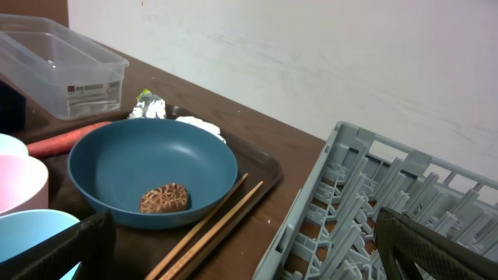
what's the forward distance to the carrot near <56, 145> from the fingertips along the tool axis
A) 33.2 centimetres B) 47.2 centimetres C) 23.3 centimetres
C)

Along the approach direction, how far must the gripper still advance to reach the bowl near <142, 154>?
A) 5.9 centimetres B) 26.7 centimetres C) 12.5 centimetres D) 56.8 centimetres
B)

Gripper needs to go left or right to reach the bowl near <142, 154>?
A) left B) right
A)

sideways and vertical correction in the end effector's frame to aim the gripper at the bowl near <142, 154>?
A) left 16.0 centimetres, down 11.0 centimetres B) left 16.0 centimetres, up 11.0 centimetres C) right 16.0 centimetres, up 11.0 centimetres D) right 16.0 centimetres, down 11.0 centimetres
A)

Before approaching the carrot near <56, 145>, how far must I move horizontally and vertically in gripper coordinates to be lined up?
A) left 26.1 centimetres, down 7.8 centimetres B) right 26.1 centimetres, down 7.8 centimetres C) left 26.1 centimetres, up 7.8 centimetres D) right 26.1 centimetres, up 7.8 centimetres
A)

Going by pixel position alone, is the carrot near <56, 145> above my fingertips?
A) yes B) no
A)

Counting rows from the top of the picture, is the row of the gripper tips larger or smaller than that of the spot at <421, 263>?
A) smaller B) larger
A)

